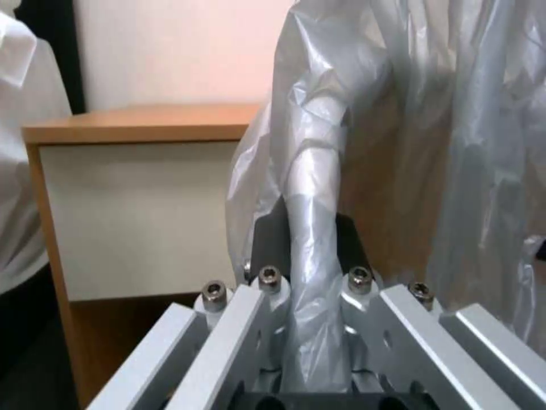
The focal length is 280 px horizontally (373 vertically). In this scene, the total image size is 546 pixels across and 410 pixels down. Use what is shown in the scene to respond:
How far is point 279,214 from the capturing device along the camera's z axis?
0.411 ft

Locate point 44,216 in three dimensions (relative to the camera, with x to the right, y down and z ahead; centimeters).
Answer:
(-25.8, 0.9, 30.9)

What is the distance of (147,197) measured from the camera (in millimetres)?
314

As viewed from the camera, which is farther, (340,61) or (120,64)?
(120,64)

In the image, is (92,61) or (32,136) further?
(92,61)

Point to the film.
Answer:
(313, 228)

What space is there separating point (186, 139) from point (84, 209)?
13.6 cm

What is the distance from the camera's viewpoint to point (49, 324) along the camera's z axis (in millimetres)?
446

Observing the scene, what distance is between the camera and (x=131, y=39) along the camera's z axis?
0.570 metres

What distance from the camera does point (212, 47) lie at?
592mm

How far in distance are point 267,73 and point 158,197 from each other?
15.24 inches

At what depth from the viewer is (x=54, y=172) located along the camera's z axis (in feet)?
0.975

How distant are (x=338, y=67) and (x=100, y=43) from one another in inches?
24.41

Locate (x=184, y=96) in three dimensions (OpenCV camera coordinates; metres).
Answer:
(-0.195, -0.178, 0.607)

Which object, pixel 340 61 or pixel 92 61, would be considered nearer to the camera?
pixel 340 61

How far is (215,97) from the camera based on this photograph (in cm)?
61.4

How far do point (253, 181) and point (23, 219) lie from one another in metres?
0.371

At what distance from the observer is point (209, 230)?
33.2cm
